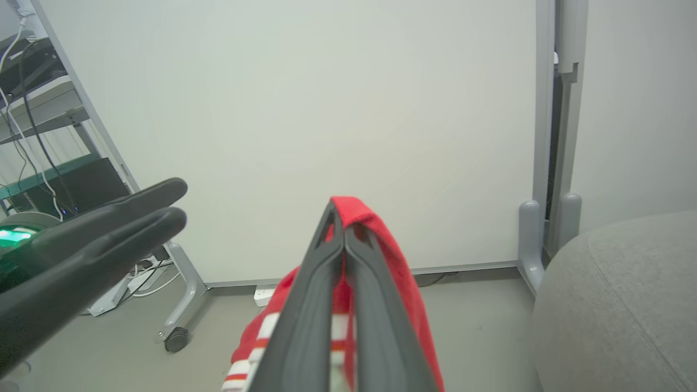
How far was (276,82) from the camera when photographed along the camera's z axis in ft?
1.735

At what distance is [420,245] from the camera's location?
0.651 meters

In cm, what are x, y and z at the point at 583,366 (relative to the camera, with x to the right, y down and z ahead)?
(23.7, 17.3, 25.0)

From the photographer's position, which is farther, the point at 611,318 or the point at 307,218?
the point at 307,218

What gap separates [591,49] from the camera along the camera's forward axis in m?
0.424

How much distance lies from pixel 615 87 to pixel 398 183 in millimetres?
418

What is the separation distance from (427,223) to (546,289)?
28.7 cm

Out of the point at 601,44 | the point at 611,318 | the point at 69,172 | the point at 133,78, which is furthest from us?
the point at 69,172

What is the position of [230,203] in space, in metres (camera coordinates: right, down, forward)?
(-0.298, 0.026, 0.686)

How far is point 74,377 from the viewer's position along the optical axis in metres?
0.724

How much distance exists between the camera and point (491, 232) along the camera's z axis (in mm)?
604

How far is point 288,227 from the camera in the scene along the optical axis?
692 mm

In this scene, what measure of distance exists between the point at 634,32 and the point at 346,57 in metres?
0.481

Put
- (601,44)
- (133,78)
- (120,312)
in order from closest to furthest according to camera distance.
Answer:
(601,44)
(133,78)
(120,312)

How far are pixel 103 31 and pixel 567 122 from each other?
95.3 cm

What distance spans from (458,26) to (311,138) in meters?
0.335

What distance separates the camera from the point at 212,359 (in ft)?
2.236

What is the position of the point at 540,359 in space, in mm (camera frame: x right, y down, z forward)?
(273, 232, 358)

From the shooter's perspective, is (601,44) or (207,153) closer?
(601,44)

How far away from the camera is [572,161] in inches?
20.20

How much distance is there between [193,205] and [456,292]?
73.4 cm

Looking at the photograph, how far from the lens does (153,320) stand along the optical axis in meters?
0.871

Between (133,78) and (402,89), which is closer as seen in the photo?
(402,89)
